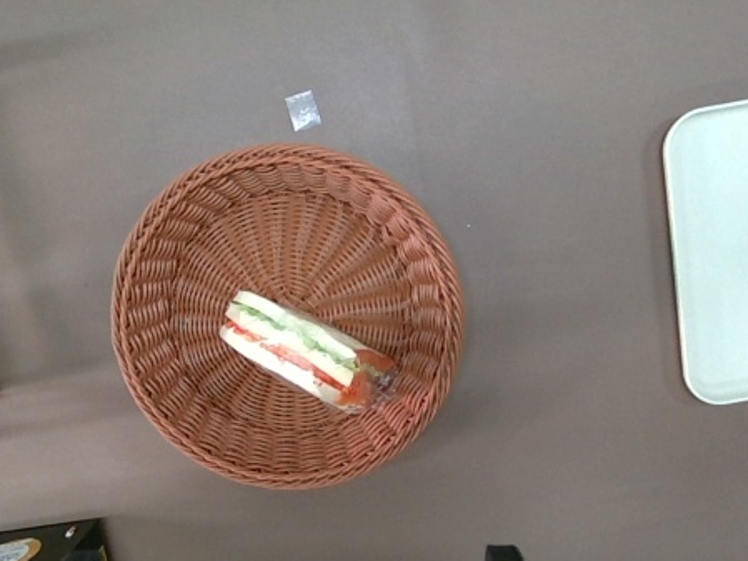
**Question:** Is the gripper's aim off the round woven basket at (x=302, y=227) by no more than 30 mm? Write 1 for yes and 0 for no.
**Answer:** 0

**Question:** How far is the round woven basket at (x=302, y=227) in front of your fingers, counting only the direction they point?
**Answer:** 420 mm

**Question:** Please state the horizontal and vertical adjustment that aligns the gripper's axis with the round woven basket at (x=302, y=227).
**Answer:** left by 17 mm and up by 66 mm

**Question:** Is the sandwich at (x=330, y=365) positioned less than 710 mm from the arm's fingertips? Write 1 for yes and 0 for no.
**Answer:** 1

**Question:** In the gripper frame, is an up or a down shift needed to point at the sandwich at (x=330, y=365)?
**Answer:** down

